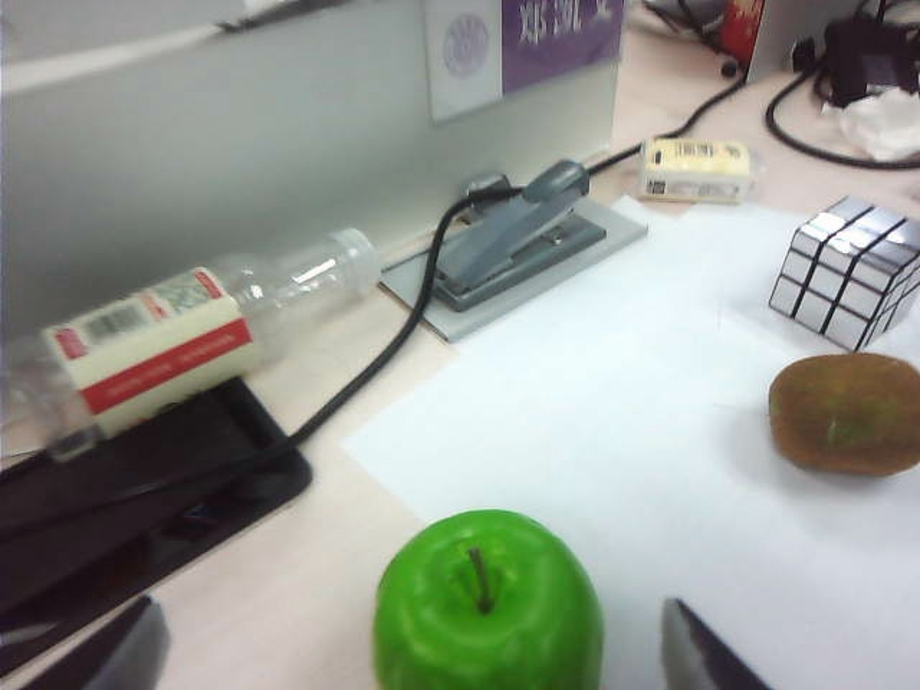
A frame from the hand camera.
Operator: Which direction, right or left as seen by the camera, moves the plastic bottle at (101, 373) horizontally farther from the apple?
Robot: left
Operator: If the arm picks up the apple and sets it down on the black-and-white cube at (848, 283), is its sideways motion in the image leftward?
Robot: no
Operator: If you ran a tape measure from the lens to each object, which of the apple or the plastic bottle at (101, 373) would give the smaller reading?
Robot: the apple
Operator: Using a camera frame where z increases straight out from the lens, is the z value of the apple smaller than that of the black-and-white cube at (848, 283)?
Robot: yes
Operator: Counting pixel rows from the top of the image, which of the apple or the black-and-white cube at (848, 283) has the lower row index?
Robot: the black-and-white cube
